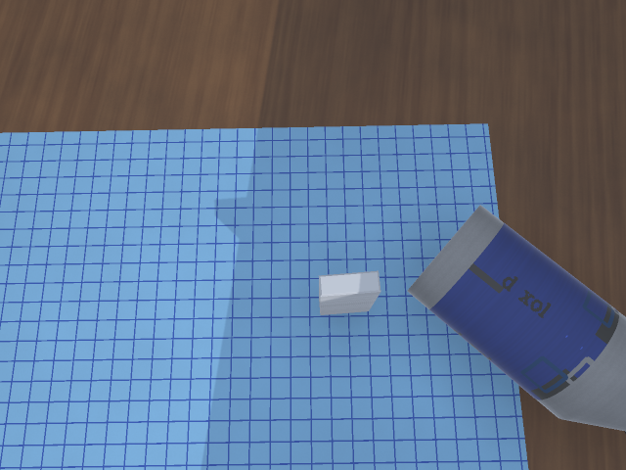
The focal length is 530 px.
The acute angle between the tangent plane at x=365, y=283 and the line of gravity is 90 deg.
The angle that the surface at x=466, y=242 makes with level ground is 2 deg.
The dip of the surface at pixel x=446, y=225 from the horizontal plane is 0 deg.
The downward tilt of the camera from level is 74 deg.
